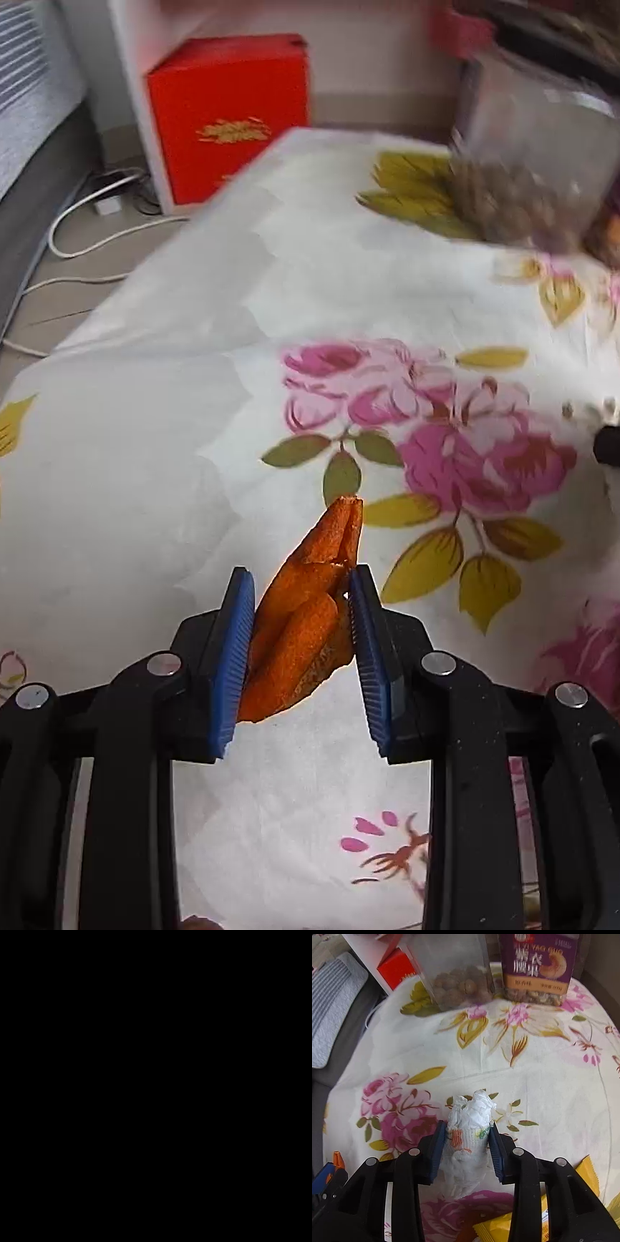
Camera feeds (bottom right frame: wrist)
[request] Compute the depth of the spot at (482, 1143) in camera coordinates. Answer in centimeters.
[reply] 10.1cm
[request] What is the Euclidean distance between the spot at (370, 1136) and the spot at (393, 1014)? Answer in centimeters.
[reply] 21.8cm
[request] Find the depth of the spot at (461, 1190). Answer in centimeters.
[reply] 10.0cm
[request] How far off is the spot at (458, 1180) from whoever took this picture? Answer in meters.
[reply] 0.097m
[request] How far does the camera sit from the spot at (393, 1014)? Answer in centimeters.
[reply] 22.8cm
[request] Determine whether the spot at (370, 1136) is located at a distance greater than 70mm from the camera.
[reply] yes
